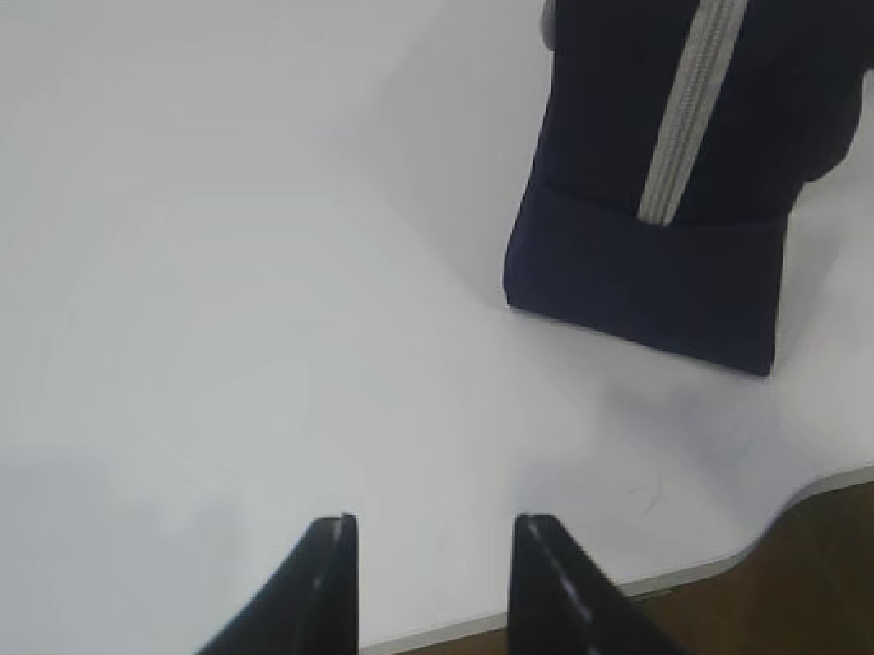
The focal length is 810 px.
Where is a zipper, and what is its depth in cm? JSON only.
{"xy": [705, 63], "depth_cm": 28.6}
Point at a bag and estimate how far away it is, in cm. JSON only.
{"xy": [698, 107], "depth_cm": 30.0}
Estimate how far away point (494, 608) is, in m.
0.35
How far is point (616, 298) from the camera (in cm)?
39.6
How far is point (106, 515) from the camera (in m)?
0.39
